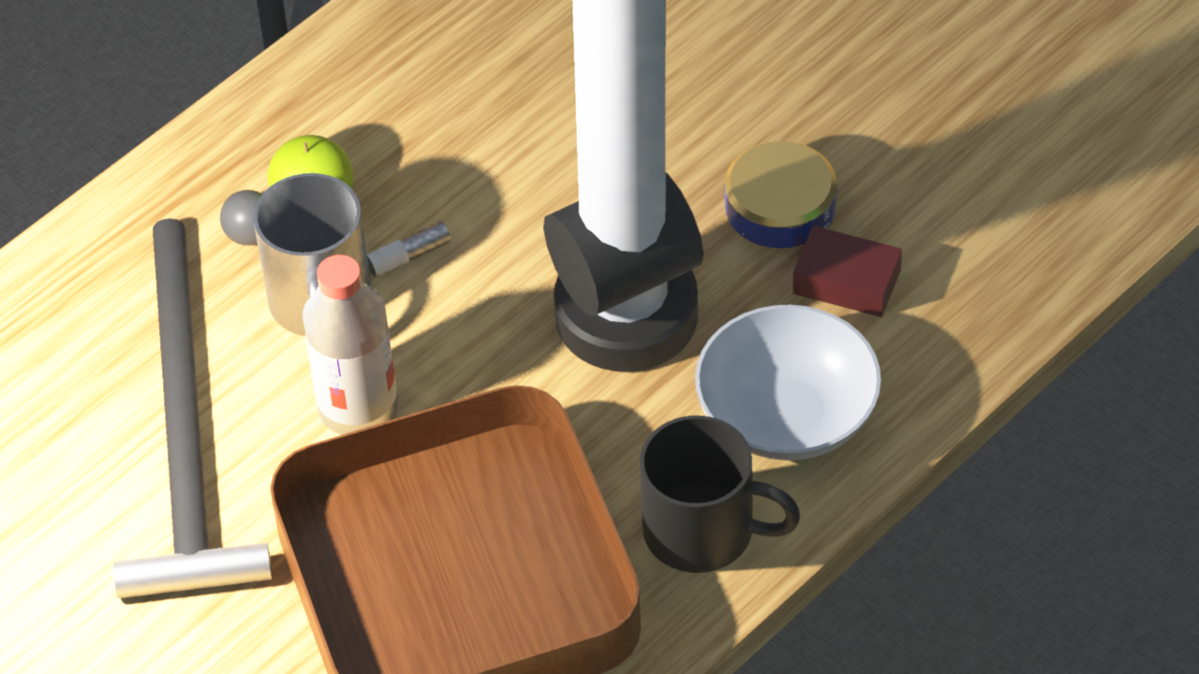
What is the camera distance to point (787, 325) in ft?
8.888

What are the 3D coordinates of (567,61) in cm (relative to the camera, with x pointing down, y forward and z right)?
(-21.9, 291.1, -2.6)

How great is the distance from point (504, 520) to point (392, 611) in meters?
0.109

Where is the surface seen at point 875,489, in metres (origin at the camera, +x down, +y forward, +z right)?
(0.110, 2.649, 0.199)

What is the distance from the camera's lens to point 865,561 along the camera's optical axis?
11.915ft

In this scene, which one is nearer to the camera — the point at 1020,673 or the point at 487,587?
the point at 487,587

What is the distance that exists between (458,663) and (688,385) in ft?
0.956

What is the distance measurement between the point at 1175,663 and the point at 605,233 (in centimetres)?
114.3

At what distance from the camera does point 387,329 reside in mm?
2635

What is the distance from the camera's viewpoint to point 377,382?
2653 mm

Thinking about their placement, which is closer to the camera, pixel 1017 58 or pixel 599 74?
pixel 599 74

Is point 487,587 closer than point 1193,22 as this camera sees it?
Yes

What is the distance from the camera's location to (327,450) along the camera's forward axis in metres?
2.641

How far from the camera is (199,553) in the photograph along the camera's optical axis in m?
2.605

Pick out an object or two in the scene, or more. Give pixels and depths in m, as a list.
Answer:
- can (779,194): 2.775 m
- block (847,271): 2.739 m

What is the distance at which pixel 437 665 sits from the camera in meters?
2.567

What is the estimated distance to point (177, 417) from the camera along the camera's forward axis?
267.9cm

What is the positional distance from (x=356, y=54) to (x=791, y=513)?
0.594 meters
